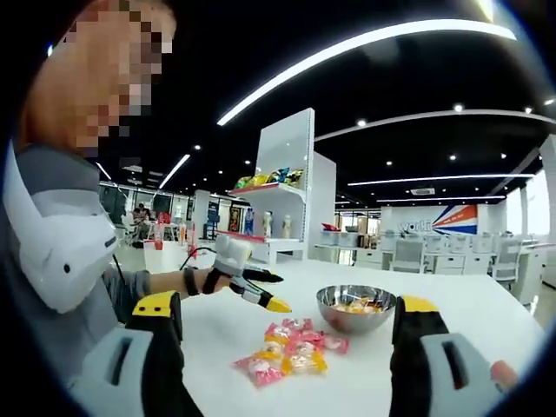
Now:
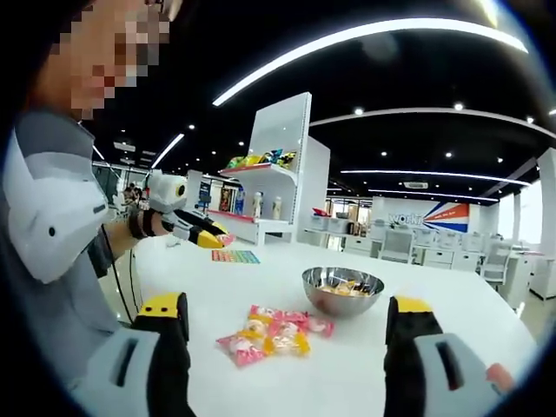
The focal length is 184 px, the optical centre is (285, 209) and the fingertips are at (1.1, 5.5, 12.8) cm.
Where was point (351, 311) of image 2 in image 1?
[365, 327]
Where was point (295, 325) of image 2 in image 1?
[311, 344]
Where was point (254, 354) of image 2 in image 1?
[272, 375]
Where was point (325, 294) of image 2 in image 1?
[339, 313]
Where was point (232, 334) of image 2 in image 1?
[250, 356]
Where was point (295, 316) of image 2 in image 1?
[311, 336]
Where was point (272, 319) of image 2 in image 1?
[288, 339]
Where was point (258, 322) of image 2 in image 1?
[275, 344]
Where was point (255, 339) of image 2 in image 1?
[273, 359]
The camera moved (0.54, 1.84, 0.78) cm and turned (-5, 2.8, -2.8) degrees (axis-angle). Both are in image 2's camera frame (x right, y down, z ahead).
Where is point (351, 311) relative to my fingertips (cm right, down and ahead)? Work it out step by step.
Same point in image 1: (365, 327)
Lens distortion: too large to triangulate
Estimated depth: about 31.4 cm
Right of the camera: about 13.3 cm
Down from the camera: about 20.7 cm
From the fingertips = (right, down, depth) - fingertips = (13.3, 20.7, 31.4) - (1.1, 5.5, 12.8) = (12.2, 15.2, 18.6) cm
Between the fingers? no
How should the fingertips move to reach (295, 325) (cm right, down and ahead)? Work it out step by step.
Same point in image 1: (311, 344)
Lens distortion: too large to triangulate
Estimated depth: about 30.0 cm
Right of the camera: about 1.9 cm
Down from the camera: about 22.1 cm
From the fingertips = (right, down, depth) - fingertips = (1.9, 22.1, 30.0) - (1.1, 5.5, 12.8) = (0.8, 16.6, 17.2) cm
Between the fingers? no
